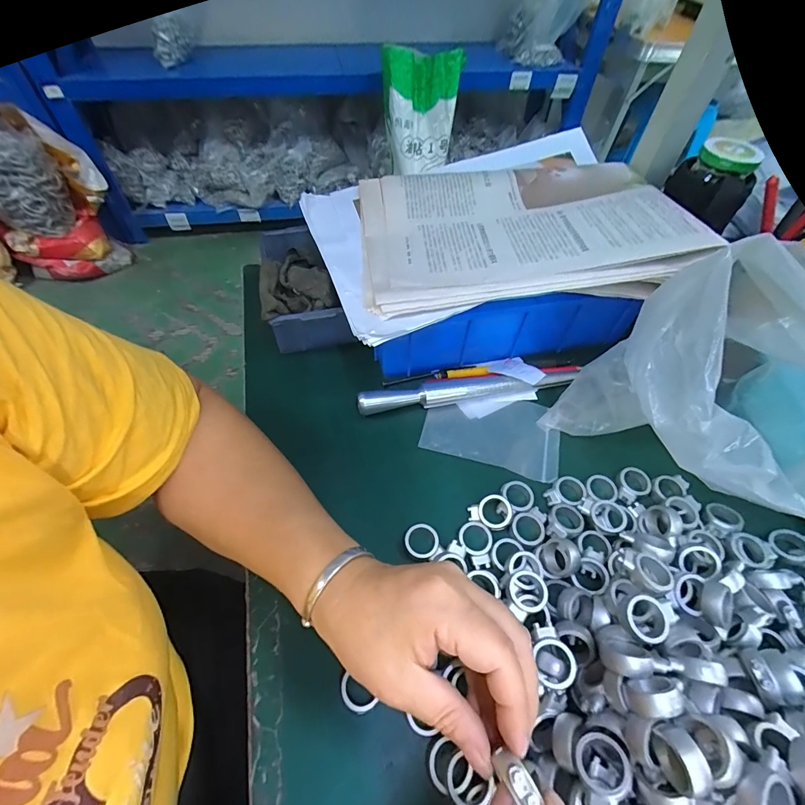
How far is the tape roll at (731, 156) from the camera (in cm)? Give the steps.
Endpoints: (699, 150), (762, 161)
Physical size ~ 5.6 cm
Apparent size = sqrt((762 - 699)**2 + (161 - 150)**2) = 64 px
Focal length ~ 390 px
Depth = focal length * physical size / apparent size = 390 * 5.6 / 64 = 34.1 cm
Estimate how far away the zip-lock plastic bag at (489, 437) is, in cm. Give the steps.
Endpoints: (425, 414), (559, 453)
Physical size ~ 12.9 cm
Apparent size = sqrt((559 - 425)**2 + (453 - 414)**2) = 140 px
Depth = focal length * physical size / apparent size = 390 * 12.9 / 140 = 35.9 cm
